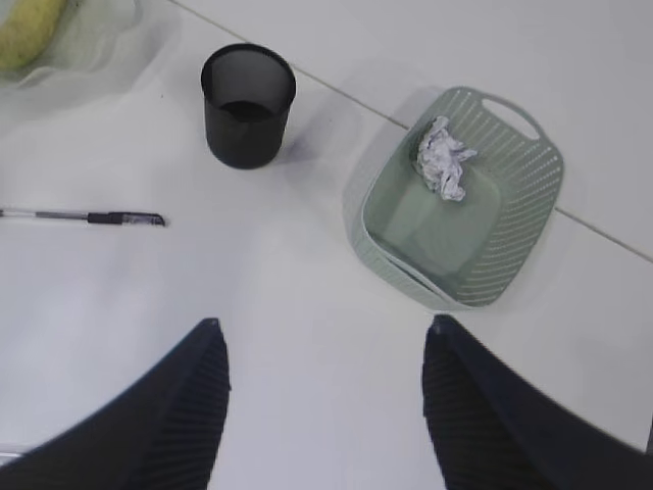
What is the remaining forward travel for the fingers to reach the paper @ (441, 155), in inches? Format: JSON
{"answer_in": 15.6}
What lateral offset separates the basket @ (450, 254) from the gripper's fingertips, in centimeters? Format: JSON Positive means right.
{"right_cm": 14.3}
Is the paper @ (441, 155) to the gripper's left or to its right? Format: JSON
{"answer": "right"}
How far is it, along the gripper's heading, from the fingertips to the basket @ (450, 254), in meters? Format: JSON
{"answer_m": 0.376}
